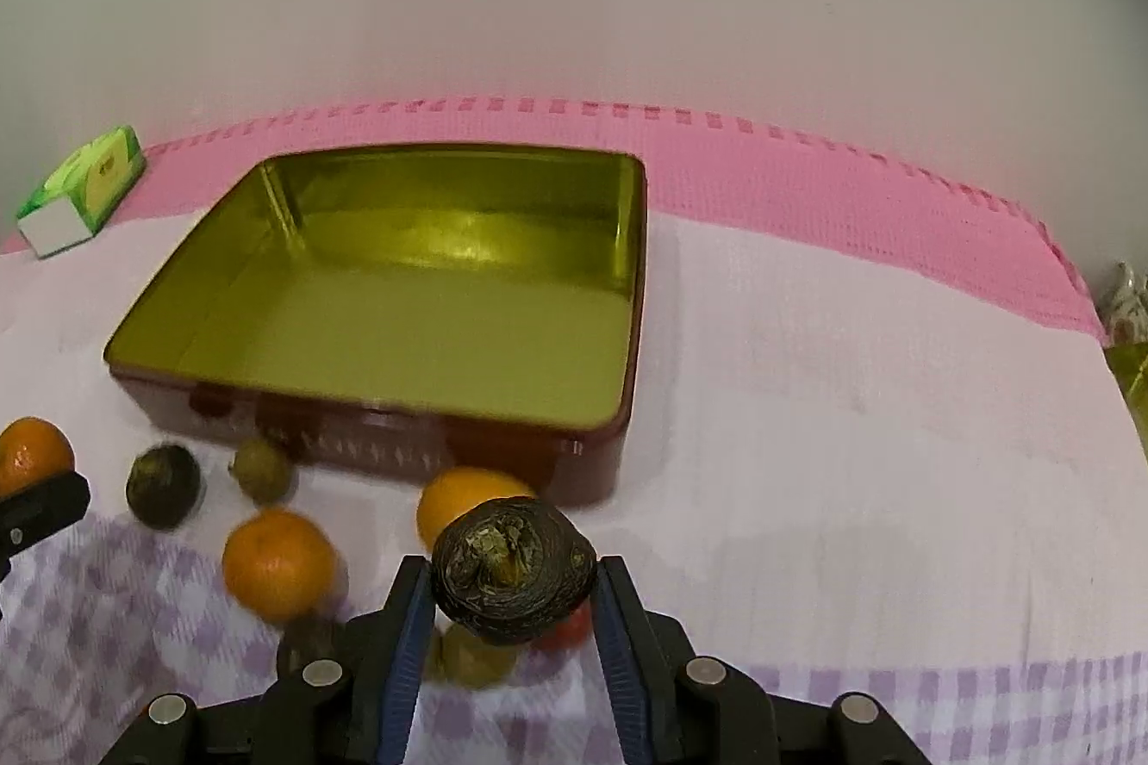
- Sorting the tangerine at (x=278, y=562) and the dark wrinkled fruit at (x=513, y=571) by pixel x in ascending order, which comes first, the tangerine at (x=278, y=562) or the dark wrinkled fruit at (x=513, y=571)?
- the tangerine
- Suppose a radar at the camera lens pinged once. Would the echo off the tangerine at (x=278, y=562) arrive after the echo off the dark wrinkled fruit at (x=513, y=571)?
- yes
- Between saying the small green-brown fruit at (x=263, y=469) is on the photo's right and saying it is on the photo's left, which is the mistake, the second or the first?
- the first
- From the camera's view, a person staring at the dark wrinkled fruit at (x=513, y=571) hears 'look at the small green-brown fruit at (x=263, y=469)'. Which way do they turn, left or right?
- left
